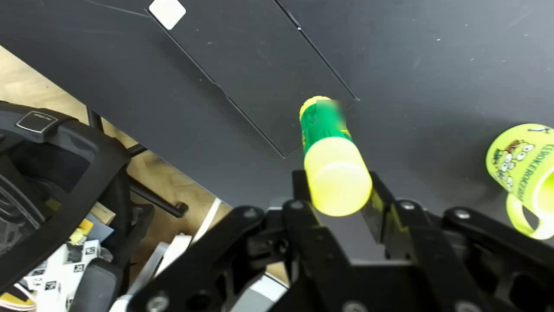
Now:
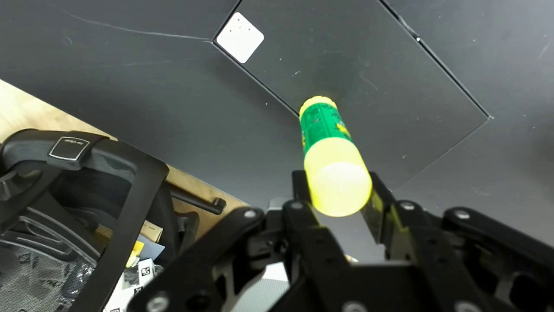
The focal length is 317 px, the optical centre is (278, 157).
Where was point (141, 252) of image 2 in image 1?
[89, 232]
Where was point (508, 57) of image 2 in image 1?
[390, 65]
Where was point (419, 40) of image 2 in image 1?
[300, 30]
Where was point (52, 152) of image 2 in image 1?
[19, 123]
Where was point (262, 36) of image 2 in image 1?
[184, 10]
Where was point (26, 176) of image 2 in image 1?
out of view
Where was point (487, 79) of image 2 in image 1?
[375, 82]
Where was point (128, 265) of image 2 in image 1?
[73, 241]
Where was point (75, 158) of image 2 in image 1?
[40, 131]
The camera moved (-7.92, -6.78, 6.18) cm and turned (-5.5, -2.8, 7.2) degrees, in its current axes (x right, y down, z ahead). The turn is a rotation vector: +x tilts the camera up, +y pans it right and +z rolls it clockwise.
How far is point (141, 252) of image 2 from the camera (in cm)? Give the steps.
Same point in image 1: (89, 232)
Lens distortion: small
Without the rotation = (89, 232) rotated by (5.5, 2.8, -7.2) degrees = (121, 220)
Shift in y = 220 − 252 = -32 px
Pixels from centre = 220 − 157 = 63 px
Depth = (focal length × move down − pixels from centre × move ahead) / shift = (317 × (-6.78) − 63 × 6.18) / (-32) = (-2149.26 − 389.34) / (-32) = -2538.6 / (-32) = 79.3 cm
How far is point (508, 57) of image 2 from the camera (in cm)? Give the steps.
Same point in image 1: (390, 65)
Lens distortion: small
Without the rotation = (390, 65) rotated by (5.5, 2.8, -7.2) degrees = (397, 14)
Shift in x = 397 − 508 = -111 px
Pixels from centre = 397 − 278 = 119 px
Depth = (focal length × move right − pixels from centre × move ahead) / shift = (317 × (-7.92) − 119 × 6.18) / (-111) = (-2510.64 − 735.42) / (-111) = -3246.06 / (-111) = 29.2 cm
